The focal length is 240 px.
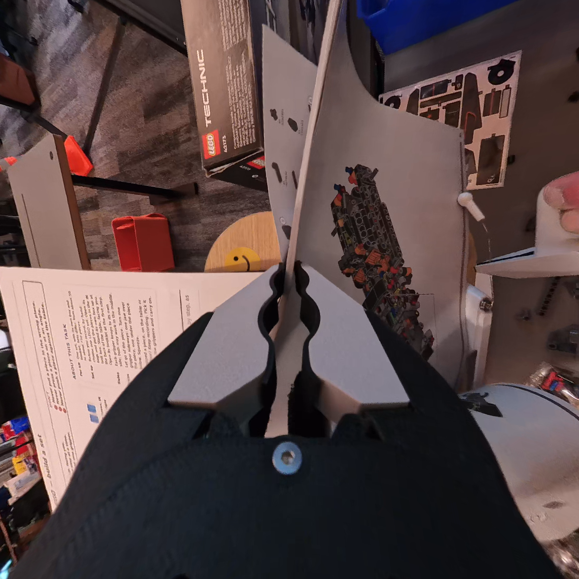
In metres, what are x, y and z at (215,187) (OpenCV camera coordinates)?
(-0.481, -0.661, 1.573)

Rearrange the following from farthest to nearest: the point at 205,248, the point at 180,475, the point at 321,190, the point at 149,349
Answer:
the point at 205,248
the point at 149,349
the point at 321,190
the point at 180,475

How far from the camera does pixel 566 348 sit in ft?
1.00

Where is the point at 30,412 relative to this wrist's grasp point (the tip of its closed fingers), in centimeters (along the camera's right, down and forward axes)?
(-23.7, 12.8, 7.0)

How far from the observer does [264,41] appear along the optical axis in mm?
125

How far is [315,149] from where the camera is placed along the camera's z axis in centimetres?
14.4

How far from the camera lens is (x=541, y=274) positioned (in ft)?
0.54

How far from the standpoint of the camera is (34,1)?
233.2 centimetres

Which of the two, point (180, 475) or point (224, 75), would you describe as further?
point (224, 75)

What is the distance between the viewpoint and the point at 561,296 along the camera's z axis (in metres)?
0.30

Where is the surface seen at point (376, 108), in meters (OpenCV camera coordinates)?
(0.061, -0.127, 0.170)

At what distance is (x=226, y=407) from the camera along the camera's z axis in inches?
2.51

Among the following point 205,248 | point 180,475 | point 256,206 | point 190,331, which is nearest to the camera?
point 180,475

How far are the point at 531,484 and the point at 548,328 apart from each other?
0.28 m

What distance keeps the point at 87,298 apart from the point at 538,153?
49.4 cm

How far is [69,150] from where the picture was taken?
7.513 ft

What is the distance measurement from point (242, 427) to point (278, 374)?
0.07m

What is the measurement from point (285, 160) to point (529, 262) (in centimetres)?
17.7

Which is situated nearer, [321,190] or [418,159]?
[321,190]

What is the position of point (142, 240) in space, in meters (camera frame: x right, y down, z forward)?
(-1.041, -0.349, 1.721)

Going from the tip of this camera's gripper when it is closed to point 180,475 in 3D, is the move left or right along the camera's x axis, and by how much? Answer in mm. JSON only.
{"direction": "left", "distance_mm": 21}

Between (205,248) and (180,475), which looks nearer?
(180,475)

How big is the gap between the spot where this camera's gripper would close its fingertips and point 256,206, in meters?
1.38

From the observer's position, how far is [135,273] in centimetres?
17.0

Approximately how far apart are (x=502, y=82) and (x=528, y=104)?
1.62 inches

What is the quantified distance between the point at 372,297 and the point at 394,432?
5.09 inches

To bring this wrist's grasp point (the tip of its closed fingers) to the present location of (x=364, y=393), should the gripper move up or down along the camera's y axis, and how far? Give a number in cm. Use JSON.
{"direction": "down", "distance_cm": 4.3}
